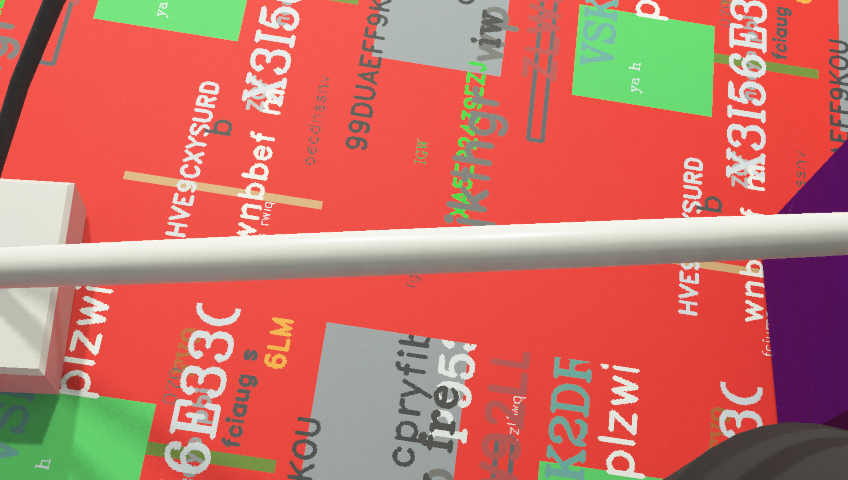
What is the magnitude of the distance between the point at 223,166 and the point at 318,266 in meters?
0.266

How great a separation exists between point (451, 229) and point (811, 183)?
0.258m

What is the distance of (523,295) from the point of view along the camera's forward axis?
1.521ft

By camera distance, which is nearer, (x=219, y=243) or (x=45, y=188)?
(x=219, y=243)

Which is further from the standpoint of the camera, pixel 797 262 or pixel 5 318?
pixel 797 262

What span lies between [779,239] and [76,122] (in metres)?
0.333

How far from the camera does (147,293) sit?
449 millimetres

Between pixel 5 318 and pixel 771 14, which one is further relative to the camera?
pixel 771 14

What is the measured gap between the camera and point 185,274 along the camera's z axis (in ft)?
0.735

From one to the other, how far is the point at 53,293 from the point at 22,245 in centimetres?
2.2

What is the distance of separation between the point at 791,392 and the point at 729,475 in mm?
216

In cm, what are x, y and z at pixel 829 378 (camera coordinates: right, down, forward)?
(14.4, 4.9, 40.7)

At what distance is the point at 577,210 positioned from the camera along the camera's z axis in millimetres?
480

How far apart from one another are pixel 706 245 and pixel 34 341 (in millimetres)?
272

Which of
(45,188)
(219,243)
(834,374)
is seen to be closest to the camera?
(219,243)

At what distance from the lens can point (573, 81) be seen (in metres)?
0.504

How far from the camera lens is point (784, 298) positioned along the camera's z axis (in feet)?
1.481

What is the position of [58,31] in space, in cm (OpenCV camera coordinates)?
(-15.7, -8.9, 49.0)

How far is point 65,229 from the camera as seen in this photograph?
0.427m

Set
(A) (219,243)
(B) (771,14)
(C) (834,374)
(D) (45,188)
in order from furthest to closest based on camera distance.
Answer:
(B) (771,14)
(D) (45,188)
(C) (834,374)
(A) (219,243)

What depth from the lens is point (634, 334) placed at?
0.462 m

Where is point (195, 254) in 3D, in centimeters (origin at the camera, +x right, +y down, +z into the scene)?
(-4.4, 0.3, 22.2)

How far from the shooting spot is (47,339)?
1.345 feet
